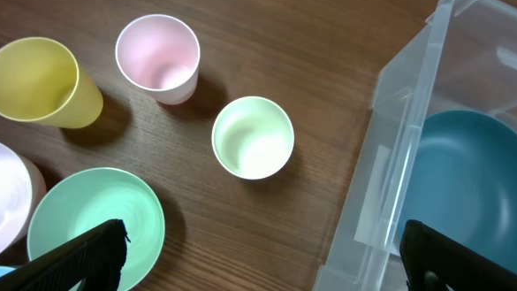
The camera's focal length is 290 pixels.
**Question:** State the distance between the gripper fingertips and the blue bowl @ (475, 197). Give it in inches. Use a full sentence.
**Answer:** The Euclidean distance from the gripper fingertips to the blue bowl @ (475, 197) is 15.0 in.

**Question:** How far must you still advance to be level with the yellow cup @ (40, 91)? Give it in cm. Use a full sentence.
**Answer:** The remaining forward travel before the fingers are even with the yellow cup @ (40, 91) is 21.7 cm.

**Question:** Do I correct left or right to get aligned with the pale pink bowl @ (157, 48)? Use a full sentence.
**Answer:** Aligning the TCP with the pale pink bowl @ (157, 48) requires a shift to the left.

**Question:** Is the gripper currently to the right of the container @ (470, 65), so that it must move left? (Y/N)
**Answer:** N

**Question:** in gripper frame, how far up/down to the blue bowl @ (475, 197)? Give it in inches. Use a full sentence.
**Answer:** The TCP, moving up or down in the gripper frame to center on the blue bowl @ (475, 197), needs to go 6.3 in down.

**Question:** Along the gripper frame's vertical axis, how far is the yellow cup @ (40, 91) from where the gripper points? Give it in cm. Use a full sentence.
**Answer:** The gripper's vertical error to the yellow cup @ (40, 91), expressed in its own frame, is 2.1 cm down.

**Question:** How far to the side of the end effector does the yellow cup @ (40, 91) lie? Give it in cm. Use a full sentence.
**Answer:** Centering the tool tip on the yellow cup @ (40, 91) calls for a sideways translation of 23.8 cm to the left.

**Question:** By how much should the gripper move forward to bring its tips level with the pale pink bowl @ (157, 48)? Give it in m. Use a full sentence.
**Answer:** The remaining forward travel before the fingers are even with the pale pink bowl @ (157, 48) is 0.256 m.

